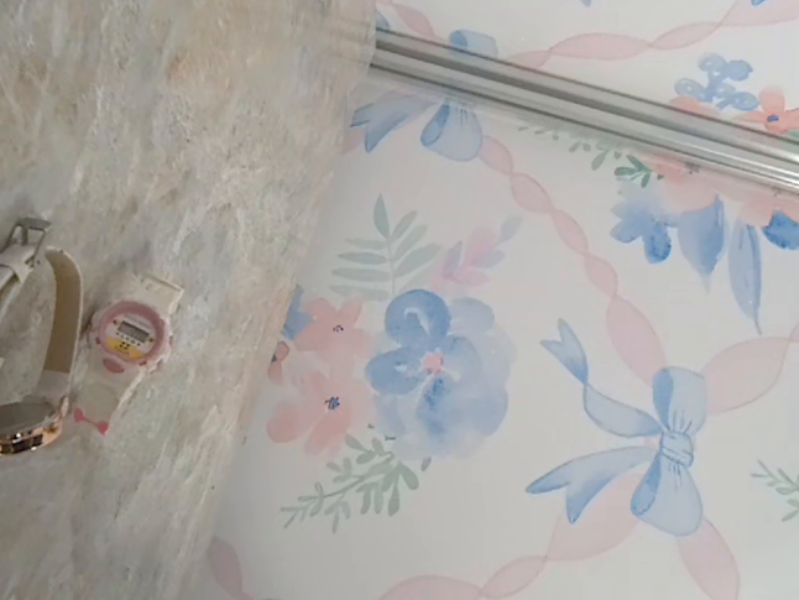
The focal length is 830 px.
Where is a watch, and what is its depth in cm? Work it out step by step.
Pixel: (0, 429)
Edges: (2, 456), (27, 217)
Size in pixels = √((27 − 2)² + (456 − 217)²) = 240 px
Actual size ≈ 7.1 cm
Distance = focal length × actual size ÷ size in pixels = 830 × 7.1 ÷ 240 = 24.6 cm
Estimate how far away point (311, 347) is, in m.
0.756
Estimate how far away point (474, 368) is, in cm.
75.4
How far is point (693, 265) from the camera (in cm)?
77.8
